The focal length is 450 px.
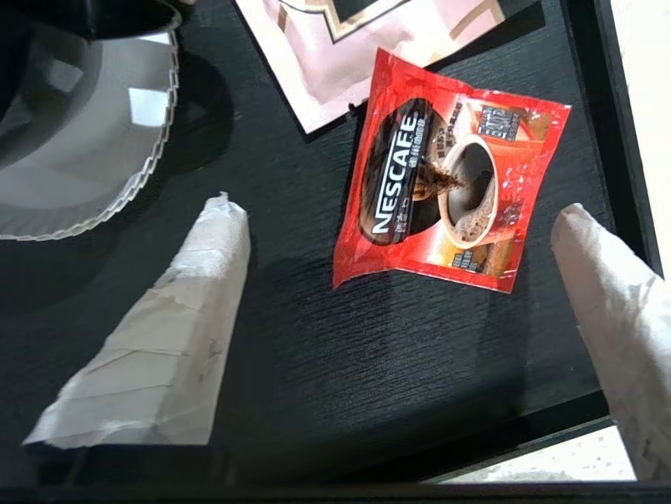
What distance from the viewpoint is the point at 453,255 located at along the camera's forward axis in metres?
0.14

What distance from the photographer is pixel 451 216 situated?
0.460 feet

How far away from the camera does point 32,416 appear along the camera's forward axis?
157 mm

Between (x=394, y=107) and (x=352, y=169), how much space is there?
0.02m

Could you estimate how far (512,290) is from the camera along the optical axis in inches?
5.76

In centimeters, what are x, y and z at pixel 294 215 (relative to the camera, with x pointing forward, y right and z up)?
(14.0, -1.2, 1.1)

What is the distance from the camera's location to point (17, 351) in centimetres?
15.0

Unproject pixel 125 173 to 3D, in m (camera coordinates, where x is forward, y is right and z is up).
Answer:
(0.138, -0.062, 0.023)

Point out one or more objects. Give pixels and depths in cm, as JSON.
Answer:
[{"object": "tray", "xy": [419, 341], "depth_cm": 14.9}]

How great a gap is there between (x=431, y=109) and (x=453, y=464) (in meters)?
0.12

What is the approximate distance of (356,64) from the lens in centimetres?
12.9

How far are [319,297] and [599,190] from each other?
96mm

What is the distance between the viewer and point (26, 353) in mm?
150

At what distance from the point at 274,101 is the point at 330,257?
4.9 cm

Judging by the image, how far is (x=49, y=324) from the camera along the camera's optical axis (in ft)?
0.48
